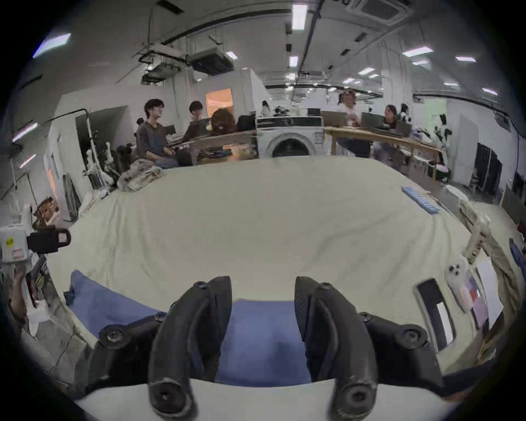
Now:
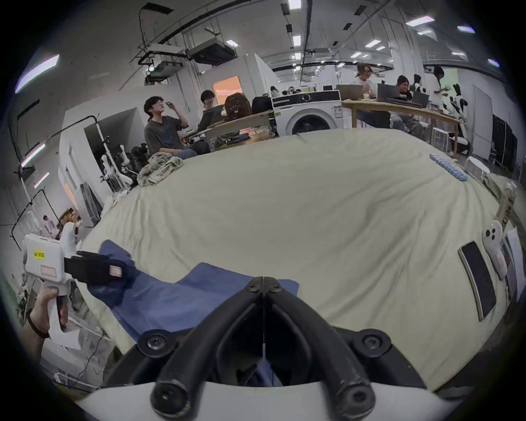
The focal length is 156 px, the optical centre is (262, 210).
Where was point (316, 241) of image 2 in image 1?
[271, 269]
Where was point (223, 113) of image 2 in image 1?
[209, 128]
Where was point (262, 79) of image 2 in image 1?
[253, 95]
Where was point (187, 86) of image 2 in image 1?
[180, 92]
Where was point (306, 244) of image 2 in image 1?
[262, 271]
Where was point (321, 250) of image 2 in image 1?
[274, 277]
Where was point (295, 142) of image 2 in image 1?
[272, 165]
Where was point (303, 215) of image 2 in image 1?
[264, 243]
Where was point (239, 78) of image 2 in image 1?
[231, 91]
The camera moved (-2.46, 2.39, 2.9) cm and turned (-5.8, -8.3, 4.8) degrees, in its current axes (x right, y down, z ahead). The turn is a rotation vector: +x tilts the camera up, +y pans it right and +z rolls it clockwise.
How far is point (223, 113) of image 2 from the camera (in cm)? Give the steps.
Match in image 1: (209, 128)
Lens distortion: too large to triangulate
Depth by eye ≈ 126.7 cm
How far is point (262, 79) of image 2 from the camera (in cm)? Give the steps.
Match in image 1: (253, 95)
Lens distortion: too large to triangulate
Depth by eye ≈ 448.4 cm
